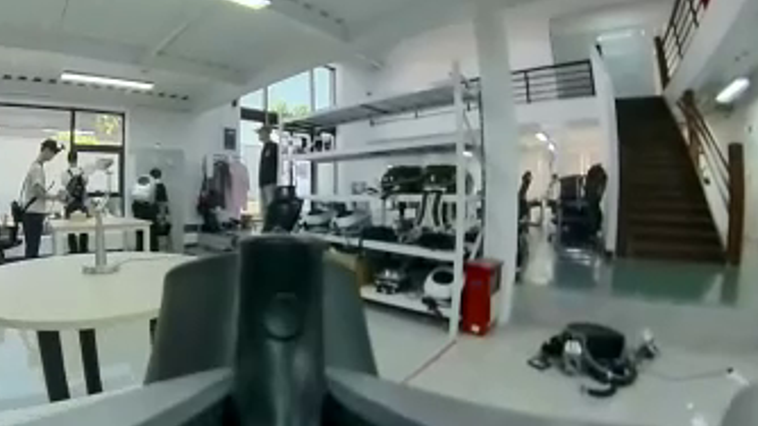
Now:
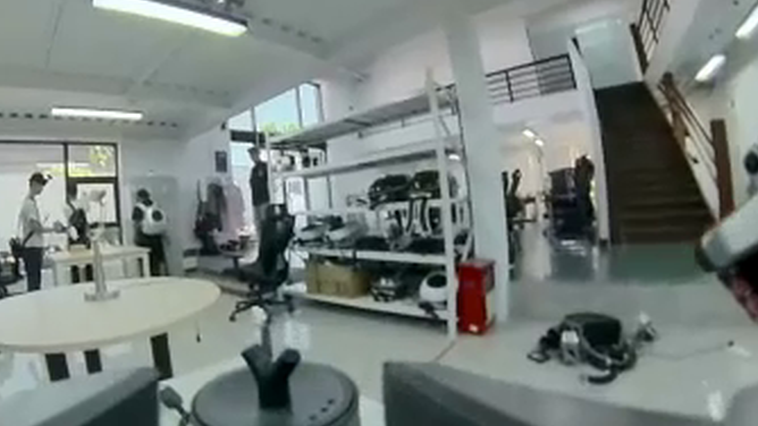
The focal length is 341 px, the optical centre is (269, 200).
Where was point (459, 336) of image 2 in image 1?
[460, 335]
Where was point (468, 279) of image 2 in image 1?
[475, 279]
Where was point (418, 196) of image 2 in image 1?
[433, 189]
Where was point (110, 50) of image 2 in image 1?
[125, 16]
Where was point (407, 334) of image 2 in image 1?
[407, 328]
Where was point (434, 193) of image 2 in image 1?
[449, 188]
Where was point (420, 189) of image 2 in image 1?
[436, 182]
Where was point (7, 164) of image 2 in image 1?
[13, 128]
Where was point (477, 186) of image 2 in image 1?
[493, 185]
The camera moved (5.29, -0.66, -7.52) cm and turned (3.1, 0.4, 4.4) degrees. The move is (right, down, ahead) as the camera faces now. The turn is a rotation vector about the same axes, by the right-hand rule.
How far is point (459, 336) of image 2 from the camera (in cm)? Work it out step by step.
Same point in image 1: (460, 335)
Lens distortion: too large to triangulate
Depth ≈ 220.2 cm
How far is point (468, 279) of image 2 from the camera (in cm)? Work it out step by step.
Same point in image 1: (475, 279)
Lens distortion: too large to triangulate
Depth ≈ 223.1 cm
